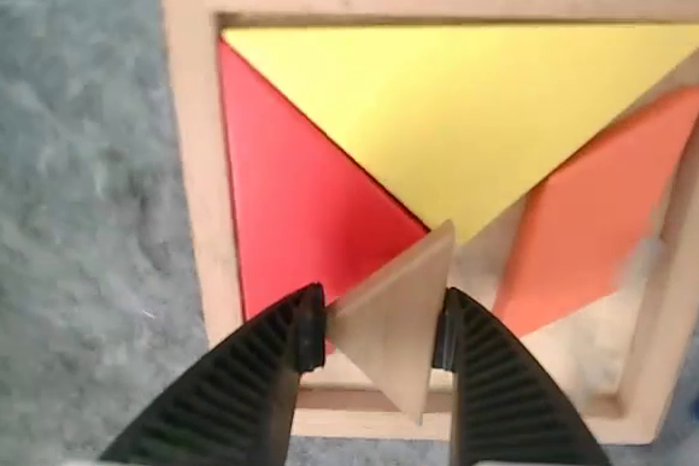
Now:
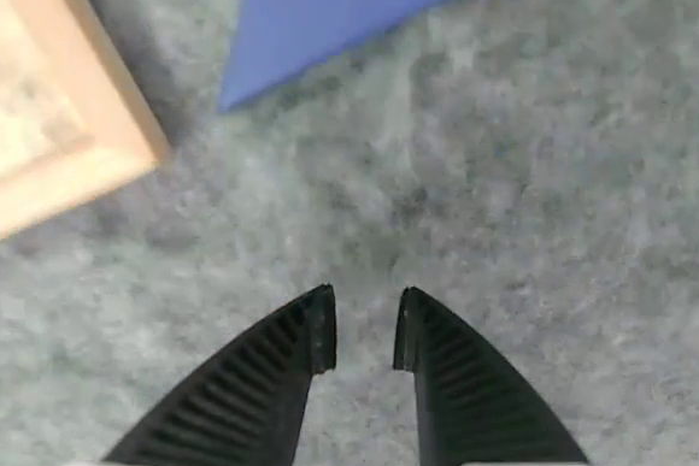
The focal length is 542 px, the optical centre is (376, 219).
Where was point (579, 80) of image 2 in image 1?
out of view
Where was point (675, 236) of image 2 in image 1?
out of view
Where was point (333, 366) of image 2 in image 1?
on the gripper
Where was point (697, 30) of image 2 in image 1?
out of view
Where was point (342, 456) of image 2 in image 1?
out of view
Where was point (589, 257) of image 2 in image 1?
out of view
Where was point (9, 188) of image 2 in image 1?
hidden
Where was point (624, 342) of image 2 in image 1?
out of view
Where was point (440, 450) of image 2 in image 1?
on the gripper
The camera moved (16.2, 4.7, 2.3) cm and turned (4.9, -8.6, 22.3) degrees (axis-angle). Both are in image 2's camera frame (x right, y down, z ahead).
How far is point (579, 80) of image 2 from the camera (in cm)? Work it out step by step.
In image 1: out of view, so can't triangulate
Depth ≈ 11.5 cm
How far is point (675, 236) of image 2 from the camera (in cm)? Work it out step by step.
In image 1: out of view, so can't triangulate
Depth ≈ 12.6 cm
